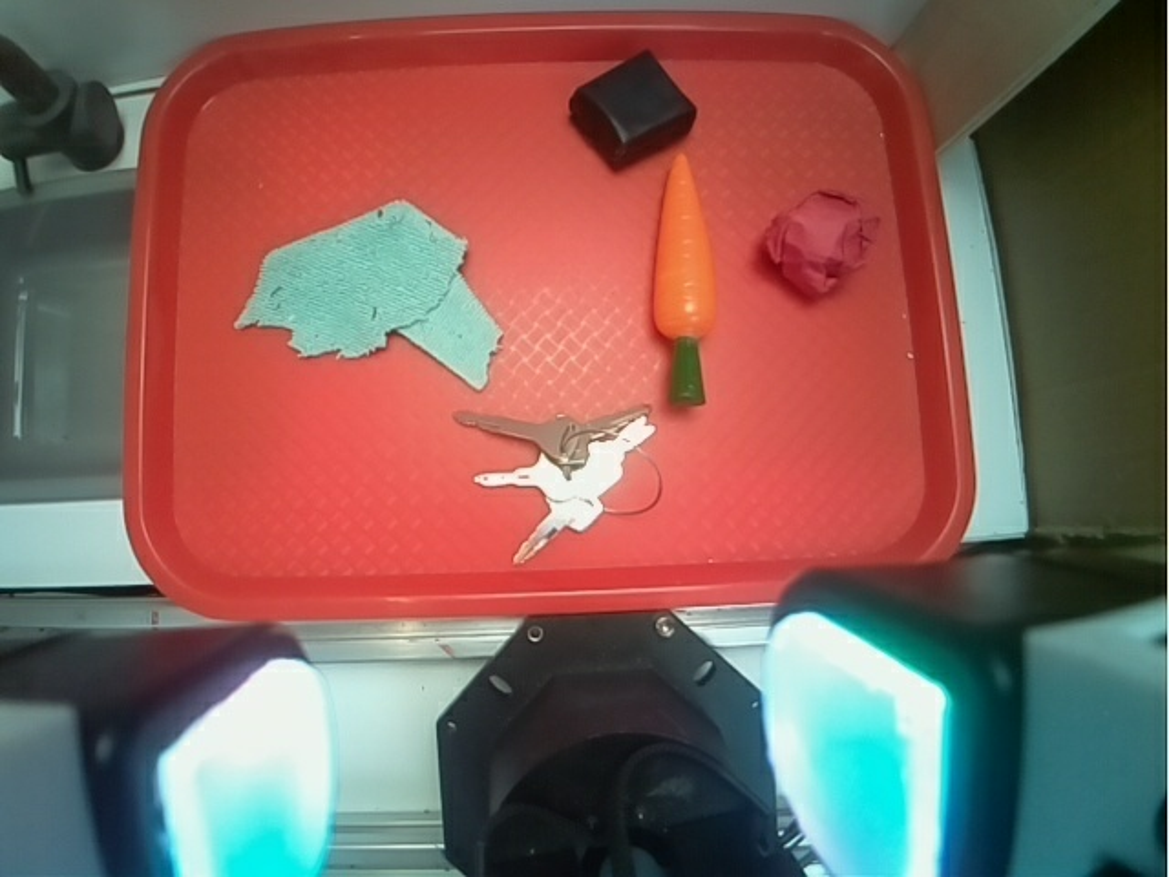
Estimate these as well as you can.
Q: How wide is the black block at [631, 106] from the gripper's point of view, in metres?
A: 0.049
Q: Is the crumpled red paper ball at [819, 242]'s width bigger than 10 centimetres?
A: nope
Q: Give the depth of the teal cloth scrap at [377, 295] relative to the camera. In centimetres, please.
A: 28.6
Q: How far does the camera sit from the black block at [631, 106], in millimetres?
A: 284
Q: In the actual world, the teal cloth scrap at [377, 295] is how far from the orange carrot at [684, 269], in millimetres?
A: 144
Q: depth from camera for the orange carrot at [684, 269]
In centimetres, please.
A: 27.4
